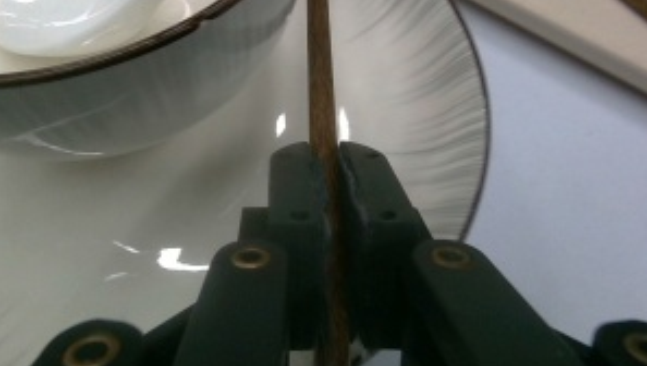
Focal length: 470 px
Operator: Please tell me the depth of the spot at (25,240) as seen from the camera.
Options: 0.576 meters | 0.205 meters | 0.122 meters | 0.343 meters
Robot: 0.122 meters
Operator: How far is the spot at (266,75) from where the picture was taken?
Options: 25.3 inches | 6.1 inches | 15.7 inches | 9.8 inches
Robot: 6.1 inches
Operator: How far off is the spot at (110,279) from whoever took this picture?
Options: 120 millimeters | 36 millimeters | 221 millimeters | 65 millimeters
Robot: 120 millimeters
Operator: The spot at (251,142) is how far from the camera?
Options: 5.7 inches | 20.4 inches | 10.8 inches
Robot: 5.7 inches
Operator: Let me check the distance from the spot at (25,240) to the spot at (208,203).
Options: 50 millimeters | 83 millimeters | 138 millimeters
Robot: 50 millimeters
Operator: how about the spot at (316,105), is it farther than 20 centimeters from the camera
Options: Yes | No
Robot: No
